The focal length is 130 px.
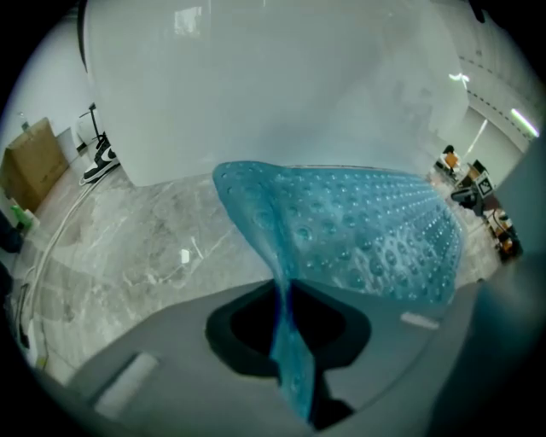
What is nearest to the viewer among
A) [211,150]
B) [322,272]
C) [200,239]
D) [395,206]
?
[322,272]

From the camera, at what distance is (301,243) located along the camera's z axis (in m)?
0.152

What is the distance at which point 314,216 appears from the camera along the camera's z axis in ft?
0.706

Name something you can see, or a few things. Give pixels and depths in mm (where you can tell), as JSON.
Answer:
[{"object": "cardboard box", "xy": [33, 162]}, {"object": "bath mat", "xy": [366, 230], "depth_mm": 215}]

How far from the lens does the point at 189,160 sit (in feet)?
0.723

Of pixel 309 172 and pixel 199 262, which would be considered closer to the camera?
pixel 199 262

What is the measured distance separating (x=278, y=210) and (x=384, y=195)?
0.329 m

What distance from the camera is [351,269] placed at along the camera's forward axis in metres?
0.171

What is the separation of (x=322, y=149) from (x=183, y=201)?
0.326 meters

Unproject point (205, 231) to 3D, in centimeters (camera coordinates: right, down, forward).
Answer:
(-11.5, 2.0, 18.4)

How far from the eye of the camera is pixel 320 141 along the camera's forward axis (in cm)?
26.9

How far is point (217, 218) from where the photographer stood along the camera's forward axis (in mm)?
198

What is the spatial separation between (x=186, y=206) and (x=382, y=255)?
360 mm

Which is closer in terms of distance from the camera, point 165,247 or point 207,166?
point 165,247

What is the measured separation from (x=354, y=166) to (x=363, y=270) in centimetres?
32.8

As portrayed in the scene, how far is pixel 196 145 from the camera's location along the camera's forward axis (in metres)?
0.205

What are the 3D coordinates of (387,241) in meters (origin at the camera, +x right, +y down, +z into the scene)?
(0.209, 0.045, 0.204)

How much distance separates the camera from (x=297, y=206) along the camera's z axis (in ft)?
0.617
